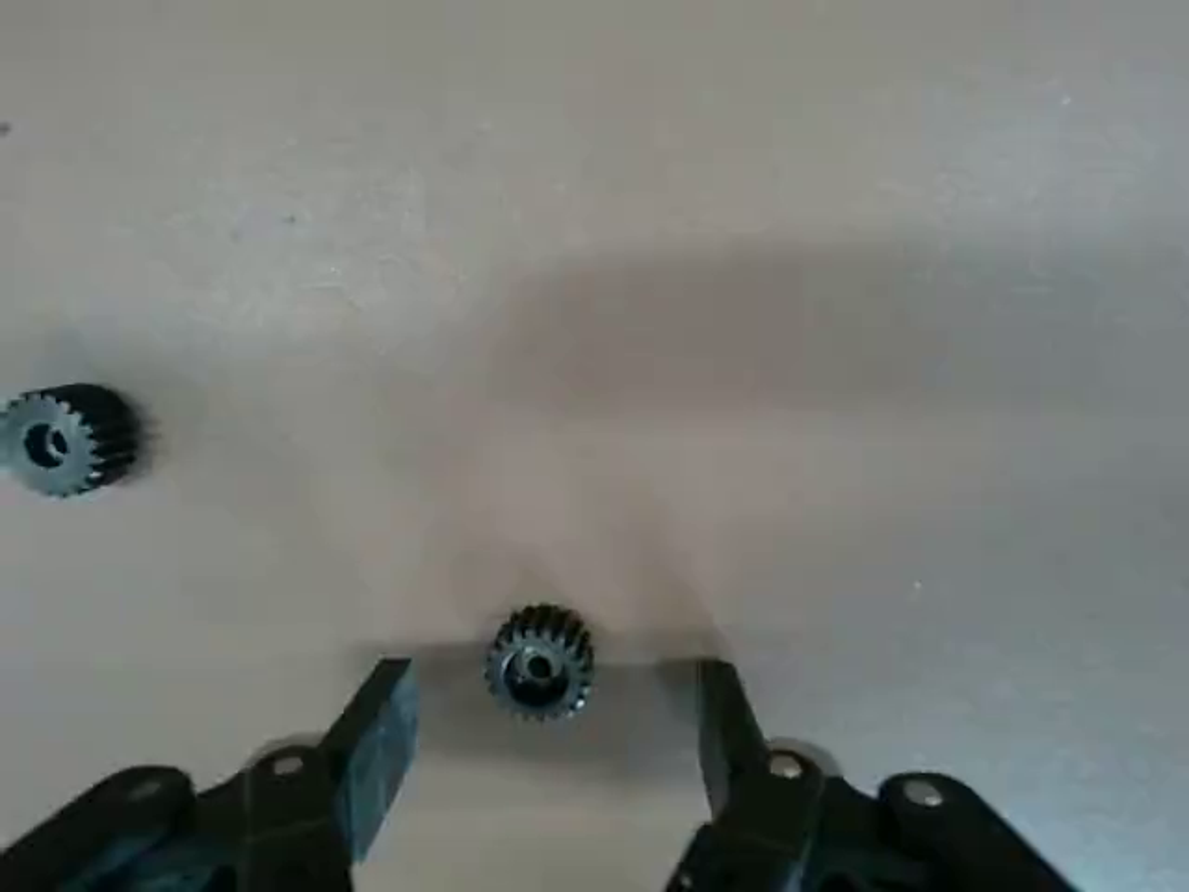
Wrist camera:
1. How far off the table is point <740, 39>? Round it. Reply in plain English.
Point <740, 39> is 0.00 m above the table.
